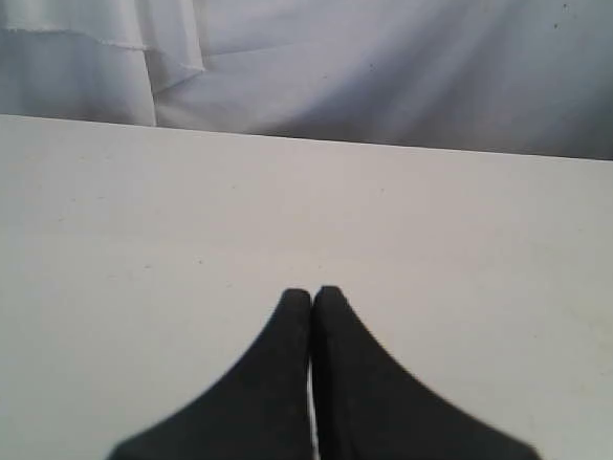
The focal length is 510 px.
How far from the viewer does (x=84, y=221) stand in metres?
0.493

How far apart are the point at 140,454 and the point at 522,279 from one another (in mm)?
458

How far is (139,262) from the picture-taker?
447 mm

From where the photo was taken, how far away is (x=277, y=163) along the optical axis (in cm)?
62.7

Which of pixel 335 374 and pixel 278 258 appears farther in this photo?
pixel 278 258

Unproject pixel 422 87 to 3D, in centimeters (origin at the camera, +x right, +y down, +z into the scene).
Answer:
(19.7, -24.1, 86.5)

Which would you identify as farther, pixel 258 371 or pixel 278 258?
pixel 278 258

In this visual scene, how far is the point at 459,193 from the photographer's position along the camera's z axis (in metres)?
0.593

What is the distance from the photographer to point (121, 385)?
1.112 feet

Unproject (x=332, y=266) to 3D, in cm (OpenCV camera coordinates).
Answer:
(2.3, 3.2, 45.9)

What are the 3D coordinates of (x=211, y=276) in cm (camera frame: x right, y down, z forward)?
(-8.1, 3.9, 43.8)

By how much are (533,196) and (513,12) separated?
371mm

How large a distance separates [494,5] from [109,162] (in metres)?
0.620

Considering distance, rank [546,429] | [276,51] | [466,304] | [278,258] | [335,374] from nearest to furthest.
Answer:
[335,374] < [546,429] < [466,304] < [278,258] < [276,51]

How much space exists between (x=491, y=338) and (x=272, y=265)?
18.7cm

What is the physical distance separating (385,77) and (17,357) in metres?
0.686

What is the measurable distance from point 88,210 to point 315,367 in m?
0.465

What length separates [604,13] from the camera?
796 mm

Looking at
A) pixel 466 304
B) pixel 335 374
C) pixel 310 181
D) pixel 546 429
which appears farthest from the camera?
pixel 310 181

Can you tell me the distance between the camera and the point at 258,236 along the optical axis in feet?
1.615

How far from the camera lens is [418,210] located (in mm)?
554

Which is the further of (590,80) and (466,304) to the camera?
(590,80)

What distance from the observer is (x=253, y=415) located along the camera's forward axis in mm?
66
